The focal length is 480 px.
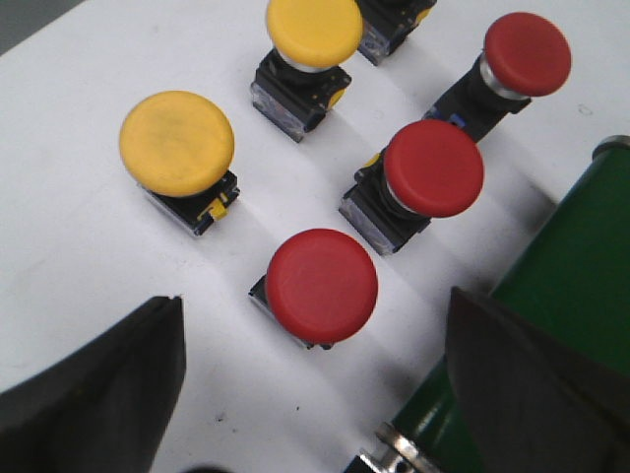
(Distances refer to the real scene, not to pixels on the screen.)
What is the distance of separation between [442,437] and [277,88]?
156mm

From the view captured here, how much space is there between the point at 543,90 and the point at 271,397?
0.578ft

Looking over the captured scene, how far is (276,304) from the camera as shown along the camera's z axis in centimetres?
15.8

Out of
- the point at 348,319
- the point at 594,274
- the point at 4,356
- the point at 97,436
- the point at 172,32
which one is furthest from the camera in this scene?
the point at 172,32

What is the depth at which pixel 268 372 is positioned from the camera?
22.2cm

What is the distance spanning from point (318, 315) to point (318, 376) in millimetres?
80

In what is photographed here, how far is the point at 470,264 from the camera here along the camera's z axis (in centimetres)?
25.2

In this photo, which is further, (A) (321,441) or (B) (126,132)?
(A) (321,441)

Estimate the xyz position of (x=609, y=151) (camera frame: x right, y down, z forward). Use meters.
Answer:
(0.126, -0.027, 0.209)

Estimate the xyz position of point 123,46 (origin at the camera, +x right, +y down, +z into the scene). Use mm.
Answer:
(-99, -86, 250)

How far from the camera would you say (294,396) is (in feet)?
0.73

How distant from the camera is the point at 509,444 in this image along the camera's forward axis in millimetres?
89

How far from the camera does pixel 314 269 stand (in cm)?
16.2

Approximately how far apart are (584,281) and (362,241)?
0.328 feet

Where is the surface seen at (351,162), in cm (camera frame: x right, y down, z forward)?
(1.9, -2.8, 25.6)

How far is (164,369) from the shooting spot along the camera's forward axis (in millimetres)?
102

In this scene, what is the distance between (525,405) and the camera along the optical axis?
0.09 meters

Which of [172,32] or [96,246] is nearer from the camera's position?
[96,246]

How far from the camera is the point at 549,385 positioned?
0.08 m

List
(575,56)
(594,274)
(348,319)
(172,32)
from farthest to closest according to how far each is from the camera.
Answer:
1. (575,56)
2. (172,32)
3. (594,274)
4. (348,319)

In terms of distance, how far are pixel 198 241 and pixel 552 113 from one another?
215mm

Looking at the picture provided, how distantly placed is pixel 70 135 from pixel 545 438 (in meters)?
0.23

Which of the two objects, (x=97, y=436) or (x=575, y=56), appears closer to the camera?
(x=97, y=436)
